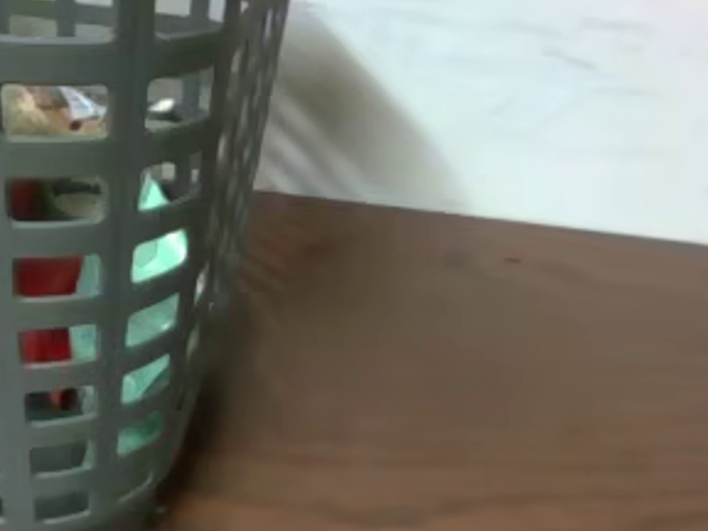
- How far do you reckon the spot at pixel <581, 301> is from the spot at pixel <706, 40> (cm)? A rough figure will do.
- 21 cm.
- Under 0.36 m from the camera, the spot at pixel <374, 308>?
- No.
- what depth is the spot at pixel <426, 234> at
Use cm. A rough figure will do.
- 60 cm.
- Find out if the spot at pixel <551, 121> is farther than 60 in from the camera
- No.
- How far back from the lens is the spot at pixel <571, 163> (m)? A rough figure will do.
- 0.63 m.
